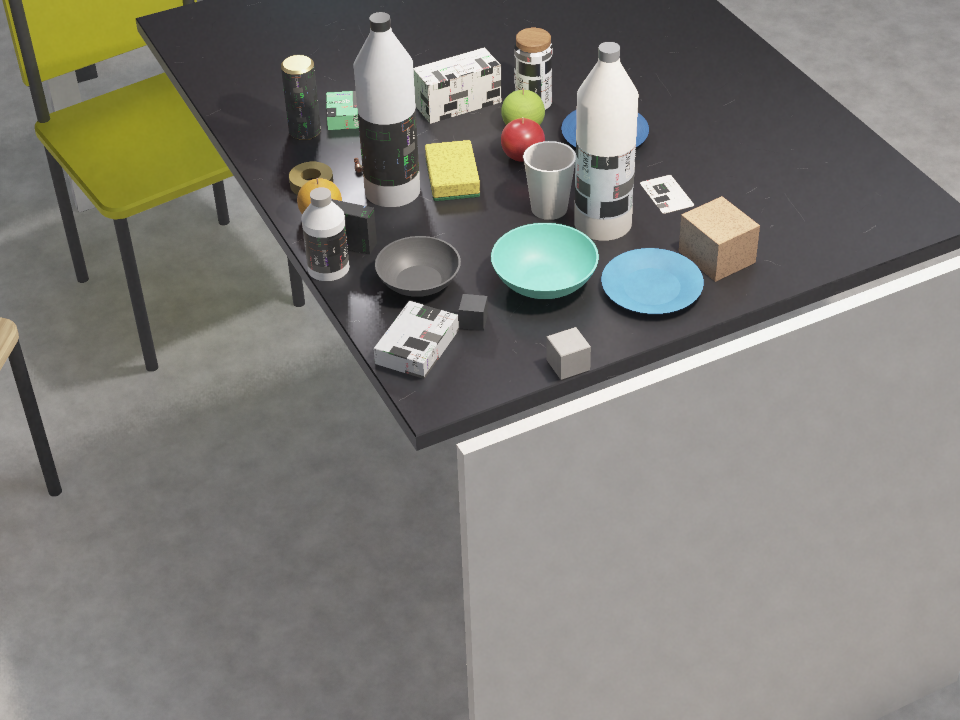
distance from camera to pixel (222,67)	285 centimetres.
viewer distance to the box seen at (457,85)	269 centimetres.
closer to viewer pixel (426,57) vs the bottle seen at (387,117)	The bottle seen at (387,117).
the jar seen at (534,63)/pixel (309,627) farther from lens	Pixel (309,627).
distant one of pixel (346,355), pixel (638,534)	Pixel (346,355).
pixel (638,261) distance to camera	242 centimetres.
